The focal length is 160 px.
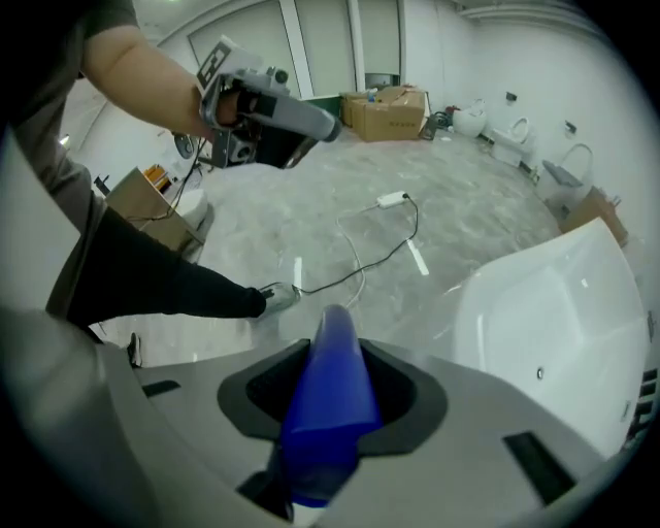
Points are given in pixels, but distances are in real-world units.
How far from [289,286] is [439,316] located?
71.7cm

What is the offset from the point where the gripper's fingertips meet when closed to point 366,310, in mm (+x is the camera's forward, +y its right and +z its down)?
(548, 154, 154)

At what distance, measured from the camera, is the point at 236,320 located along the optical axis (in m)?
0.695

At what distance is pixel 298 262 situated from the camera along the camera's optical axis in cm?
81.0

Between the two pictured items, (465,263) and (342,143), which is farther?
(342,143)

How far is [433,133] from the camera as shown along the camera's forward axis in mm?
1528

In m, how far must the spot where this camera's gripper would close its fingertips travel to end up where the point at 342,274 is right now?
0.645

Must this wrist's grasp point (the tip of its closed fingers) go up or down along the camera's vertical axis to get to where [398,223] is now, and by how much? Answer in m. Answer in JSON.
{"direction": "up", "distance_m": 0.295}

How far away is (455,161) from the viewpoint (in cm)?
125.3

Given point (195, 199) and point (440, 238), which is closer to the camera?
point (440, 238)

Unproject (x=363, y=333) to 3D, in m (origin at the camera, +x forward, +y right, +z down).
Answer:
(0.609, 0.127, 0.292)

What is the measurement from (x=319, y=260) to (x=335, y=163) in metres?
1.056

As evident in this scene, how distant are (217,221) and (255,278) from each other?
0.765 meters

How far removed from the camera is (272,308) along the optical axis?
67.0 cm

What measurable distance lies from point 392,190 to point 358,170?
0.377m

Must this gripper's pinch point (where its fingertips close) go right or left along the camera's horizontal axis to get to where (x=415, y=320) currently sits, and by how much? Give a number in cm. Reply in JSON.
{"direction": "right", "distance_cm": 36.5}

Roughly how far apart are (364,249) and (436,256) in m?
0.399

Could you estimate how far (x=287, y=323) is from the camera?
26.07 inches

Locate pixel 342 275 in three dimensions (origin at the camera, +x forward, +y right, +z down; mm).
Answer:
(748, 48, 60)

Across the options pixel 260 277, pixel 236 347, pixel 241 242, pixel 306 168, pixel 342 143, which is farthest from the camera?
pixel 342 143

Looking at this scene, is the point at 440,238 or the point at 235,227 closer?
the point at 440,238

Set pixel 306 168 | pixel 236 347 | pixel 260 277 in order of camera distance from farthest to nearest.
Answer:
pixel 306 168
pixel 260 277
pixel 236 347

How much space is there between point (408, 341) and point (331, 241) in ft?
2.038

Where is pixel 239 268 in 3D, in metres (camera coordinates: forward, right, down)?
(0.833, -0.547, 0.030)

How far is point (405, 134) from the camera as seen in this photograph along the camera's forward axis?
1477 mm

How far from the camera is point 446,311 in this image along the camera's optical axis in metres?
0.607

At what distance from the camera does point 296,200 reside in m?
1.076
